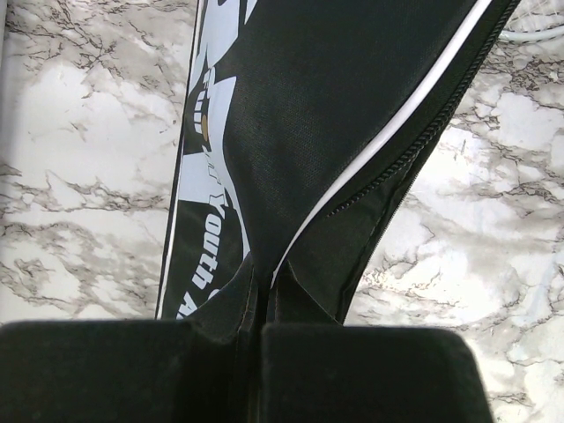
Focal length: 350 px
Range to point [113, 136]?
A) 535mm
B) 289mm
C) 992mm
B)
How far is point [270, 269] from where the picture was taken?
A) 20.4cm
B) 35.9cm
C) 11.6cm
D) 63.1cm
C)
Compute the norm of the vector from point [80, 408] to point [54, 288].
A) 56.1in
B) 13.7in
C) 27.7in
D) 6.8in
B)
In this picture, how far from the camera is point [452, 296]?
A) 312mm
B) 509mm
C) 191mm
A)
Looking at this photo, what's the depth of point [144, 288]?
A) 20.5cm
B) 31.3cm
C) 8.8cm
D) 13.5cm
B)
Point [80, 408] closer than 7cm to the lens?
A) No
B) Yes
B)
